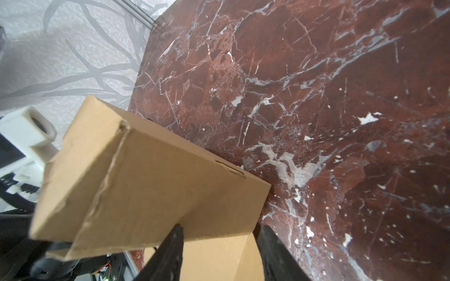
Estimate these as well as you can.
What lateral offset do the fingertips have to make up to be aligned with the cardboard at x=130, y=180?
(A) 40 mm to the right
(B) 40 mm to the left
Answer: (B)
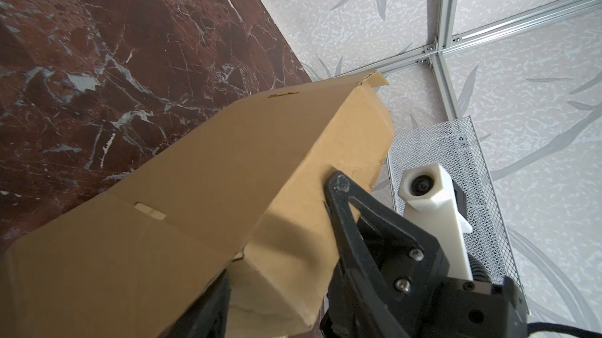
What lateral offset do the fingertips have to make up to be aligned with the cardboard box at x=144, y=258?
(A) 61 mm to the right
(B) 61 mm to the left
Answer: (B)
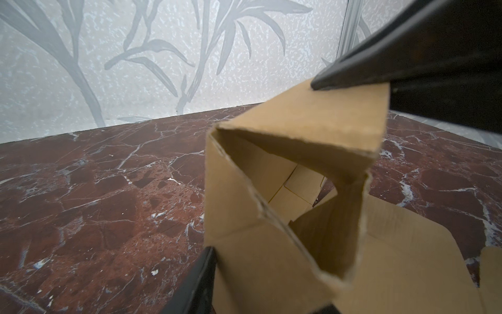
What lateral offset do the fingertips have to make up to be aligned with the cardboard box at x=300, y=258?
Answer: 15 mm to the right
